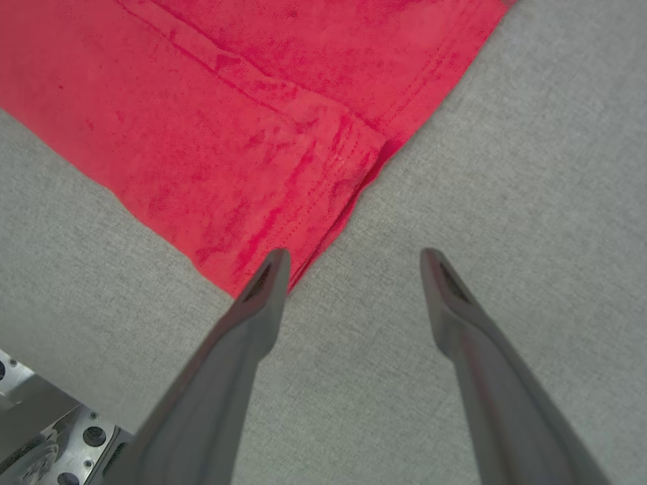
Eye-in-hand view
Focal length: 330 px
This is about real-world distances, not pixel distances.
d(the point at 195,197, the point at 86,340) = 11 centimeters.
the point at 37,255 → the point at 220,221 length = 10 centimeters.
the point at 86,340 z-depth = 19 centimeters.
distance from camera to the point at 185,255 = 17 centimeters.
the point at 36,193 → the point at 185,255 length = 8 centimeters.
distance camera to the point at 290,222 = 16 centimeters.
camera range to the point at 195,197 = 16 centimeters.
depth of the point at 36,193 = 18 centimeters.
